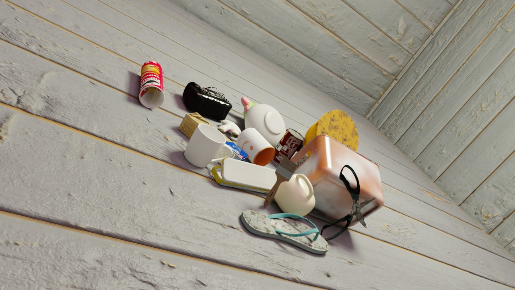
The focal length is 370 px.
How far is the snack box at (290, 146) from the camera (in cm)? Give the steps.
Edges: (297, 131), (276, 165)
Actual size ≈ 13.8 cm
Size in the image = √((297 - 276)² + (165 - 131)²) = 40 px
Depth = focal length · actual size / size in the image = 370 · 13.8 / 40 = 127.7 cm
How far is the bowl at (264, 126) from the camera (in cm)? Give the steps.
Edges: (247, 109), (284, 134)
Actual size ≈ 15.9 cm
Size in the image = √((284 - 247)² + (134 - 109)²) = 45 px
Depth = focal length · actual size / size in the image = 370 · 15.9 / 45 = 130.7 cm
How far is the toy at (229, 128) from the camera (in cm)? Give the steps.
Edges: (218, 126), (239, 134)
Actual size ≈ 7.7 cm
Size in the image = √((239 - 218)² + (134 - 126)²) = 22 px
Depth = focal length · actual size / size in the image = 370 · 7.7 / 22 = 129.5 cm
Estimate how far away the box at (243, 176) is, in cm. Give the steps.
Edges: (212, 168), (274, 183)
Actual size ≈ 17.3 cm
Size in the image = √((274 - 212)² + (183 - 168)²) = 64 px
Depth = focal length · actual size / size in the image = 370 · 17.3 / 64 = 100.0 cm
